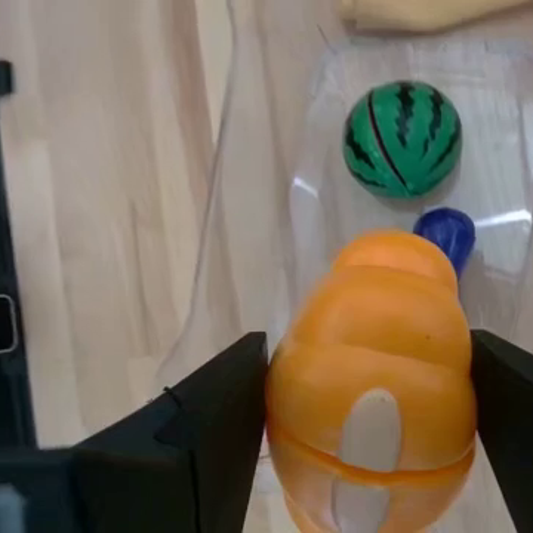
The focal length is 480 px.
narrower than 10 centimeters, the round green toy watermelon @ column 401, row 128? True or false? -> true
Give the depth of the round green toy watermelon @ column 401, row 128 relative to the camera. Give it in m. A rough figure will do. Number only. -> 0.23
